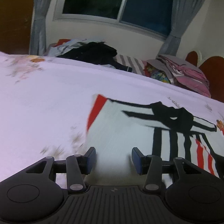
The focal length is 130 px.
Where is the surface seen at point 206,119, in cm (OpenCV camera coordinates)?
(35.3, 2.2, 38.6)

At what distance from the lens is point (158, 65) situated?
1182 millimetres

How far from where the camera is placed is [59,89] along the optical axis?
0.31 meters

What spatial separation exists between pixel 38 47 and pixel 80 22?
653 mm

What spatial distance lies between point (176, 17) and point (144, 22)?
1.586ft

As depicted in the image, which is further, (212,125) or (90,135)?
(212,125)

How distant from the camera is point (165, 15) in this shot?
133.8 cm

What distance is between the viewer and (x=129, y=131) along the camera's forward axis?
250mm

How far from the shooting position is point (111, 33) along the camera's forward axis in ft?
4.97

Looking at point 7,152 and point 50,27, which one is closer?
point 7,152

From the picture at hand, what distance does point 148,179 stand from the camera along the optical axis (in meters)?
0.07

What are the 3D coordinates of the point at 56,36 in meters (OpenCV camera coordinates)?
(-0.776, -1.064, 1.458)

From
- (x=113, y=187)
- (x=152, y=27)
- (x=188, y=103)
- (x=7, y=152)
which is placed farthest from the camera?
(x=152, y=27)

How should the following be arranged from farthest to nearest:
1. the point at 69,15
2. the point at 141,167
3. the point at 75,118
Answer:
the point at 69,15 > the point at 75,118 > the point at 141,167

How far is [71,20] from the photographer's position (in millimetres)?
1359

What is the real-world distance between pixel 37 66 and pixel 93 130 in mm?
321

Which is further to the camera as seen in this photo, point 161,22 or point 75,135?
point 161,22

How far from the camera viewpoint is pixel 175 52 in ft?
5.28

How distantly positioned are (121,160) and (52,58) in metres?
0.45

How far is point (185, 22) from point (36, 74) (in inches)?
76.98

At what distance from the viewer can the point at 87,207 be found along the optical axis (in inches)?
1.73

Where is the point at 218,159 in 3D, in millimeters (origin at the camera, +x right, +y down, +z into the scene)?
(284, 121, 236)

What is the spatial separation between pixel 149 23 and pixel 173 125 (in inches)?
69.74
